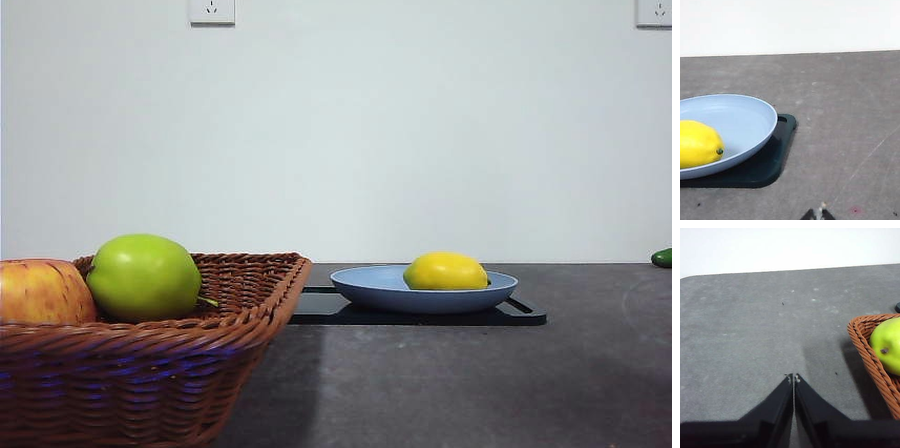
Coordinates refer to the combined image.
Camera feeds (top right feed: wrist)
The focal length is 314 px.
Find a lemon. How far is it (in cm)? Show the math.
Position in the image: (688, 144)
Edge pixels: (685, 120), (691, 167)
Apparent size = √((691 − 685)² + (167 − 120)²) = 47 px
Actual size ≈ 5.3 cm
Distance = focal length × actual size / apparent size = 314 × 5.3 / 47 = 35.4 cm
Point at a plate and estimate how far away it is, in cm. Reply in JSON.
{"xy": [743, 118], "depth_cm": 44.8}
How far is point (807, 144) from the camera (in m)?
0.410
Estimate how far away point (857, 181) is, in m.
0.340
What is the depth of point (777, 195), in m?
0.329
